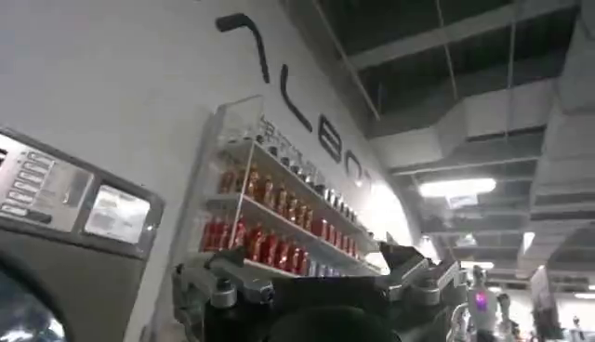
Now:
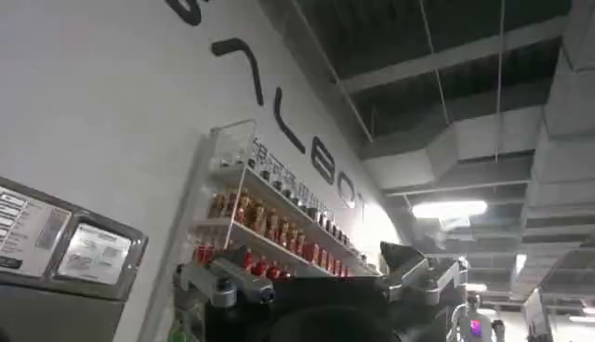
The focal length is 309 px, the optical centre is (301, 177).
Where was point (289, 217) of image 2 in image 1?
[298, 192]
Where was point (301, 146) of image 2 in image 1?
[308, 124]
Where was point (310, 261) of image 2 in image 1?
[318, 236]
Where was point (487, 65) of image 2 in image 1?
[499, 37]
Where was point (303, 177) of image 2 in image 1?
[310, 155]
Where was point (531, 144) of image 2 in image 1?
[543, 120]
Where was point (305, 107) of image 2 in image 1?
[311, 84]
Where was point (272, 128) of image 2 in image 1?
[279, 106]
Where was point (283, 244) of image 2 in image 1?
[291, 219]
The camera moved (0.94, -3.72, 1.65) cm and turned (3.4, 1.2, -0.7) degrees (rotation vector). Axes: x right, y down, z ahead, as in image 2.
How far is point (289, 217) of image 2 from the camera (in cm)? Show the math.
Match in image 1: (298, 192)
Lens distortion: small
Corrected for the turn = (298, 192) rotated by (-3.4, -1.2, 0.7) degrees = (291, 210)
Shift in y = 210 - 217 = -7 px, too small to triangulate
Depth by eye: about 220.1 cm
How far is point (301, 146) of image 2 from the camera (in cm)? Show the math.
Match in image 1: (308, 124)
Lens distortion: small
Corrected for the turn = (308, 124) rotated by (-3.4, -1.2, 0.7) degrees = (302, 143)
Shift in y = 143 - 146 = -3 px, too small to triangulate
Depth by eye: about 313.5 cm
